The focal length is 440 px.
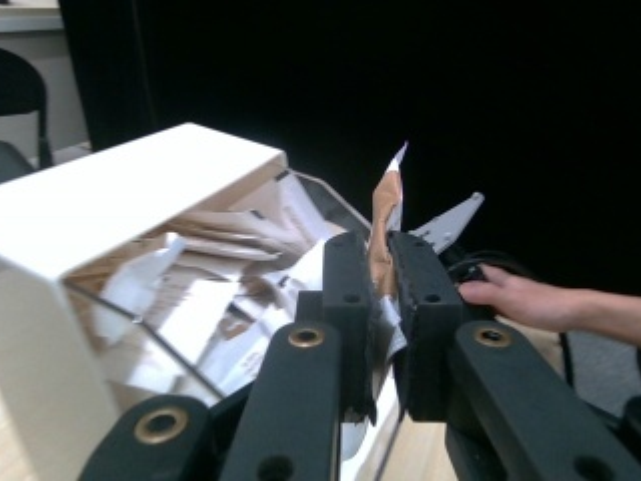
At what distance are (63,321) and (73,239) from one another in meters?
0.027

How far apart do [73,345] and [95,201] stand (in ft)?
0.185

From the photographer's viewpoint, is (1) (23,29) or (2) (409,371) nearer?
(2) (409,371)

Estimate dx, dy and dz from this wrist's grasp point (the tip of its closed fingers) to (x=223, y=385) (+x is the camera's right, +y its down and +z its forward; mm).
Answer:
(-49, 47, 51)

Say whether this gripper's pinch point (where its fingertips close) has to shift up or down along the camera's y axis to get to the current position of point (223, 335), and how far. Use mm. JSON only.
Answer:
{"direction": "down", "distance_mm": 30}

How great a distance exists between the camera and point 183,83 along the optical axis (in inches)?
49.93

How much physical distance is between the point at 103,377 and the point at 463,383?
0.131 meters

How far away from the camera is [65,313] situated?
13.8cm

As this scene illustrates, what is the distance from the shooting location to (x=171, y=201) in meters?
0.178

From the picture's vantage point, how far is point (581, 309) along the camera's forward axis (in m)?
0.417

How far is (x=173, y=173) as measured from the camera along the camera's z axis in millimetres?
200

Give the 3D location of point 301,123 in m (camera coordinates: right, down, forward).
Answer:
(-0.046, -0.291, 1.080)

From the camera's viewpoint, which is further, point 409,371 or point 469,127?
point 469,127

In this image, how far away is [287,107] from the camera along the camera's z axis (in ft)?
3.562

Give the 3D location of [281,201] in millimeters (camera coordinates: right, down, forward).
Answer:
(-21, -22, 240)

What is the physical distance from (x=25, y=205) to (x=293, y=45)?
0.965m

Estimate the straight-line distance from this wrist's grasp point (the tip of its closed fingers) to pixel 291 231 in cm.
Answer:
13.2

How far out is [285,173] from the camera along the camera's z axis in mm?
237

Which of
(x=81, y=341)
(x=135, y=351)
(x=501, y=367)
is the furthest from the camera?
(x=135, y=351)

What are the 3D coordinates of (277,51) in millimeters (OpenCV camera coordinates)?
(-103, -456, 1047)

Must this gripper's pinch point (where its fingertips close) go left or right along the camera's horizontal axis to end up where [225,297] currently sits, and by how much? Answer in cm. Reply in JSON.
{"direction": "left", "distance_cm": 5.1}

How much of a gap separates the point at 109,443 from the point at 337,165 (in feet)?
3.402

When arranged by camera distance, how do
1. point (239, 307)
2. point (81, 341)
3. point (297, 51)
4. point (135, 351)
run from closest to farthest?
point (81, 341) → point (135, 351) → point (239, 307) → point (297, 51)

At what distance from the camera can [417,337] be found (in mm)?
77

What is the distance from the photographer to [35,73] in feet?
3.255

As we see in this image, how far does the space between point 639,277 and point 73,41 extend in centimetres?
158.7

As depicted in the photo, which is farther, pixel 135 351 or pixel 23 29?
pixel 23 29
